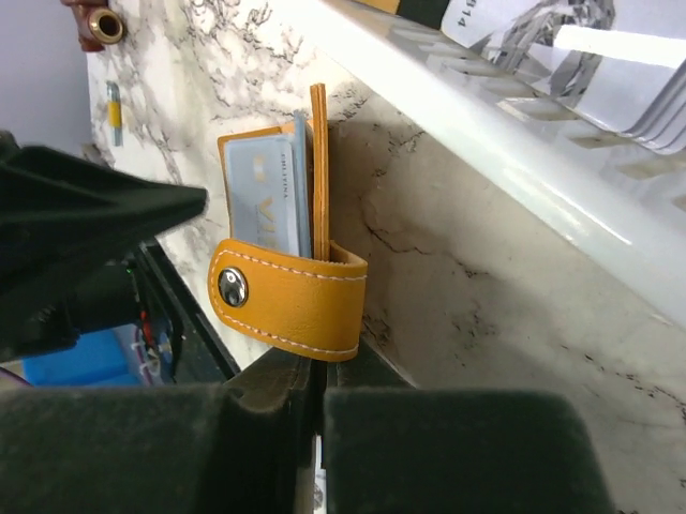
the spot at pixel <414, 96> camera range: 0.078 m
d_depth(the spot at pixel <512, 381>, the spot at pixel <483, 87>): 0.041 m
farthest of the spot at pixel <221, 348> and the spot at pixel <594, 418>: the spot at pixel <221, 348>
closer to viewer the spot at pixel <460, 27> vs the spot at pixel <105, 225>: the spot at pixel <460, 27>
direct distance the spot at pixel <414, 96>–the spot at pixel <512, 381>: 0.086 m
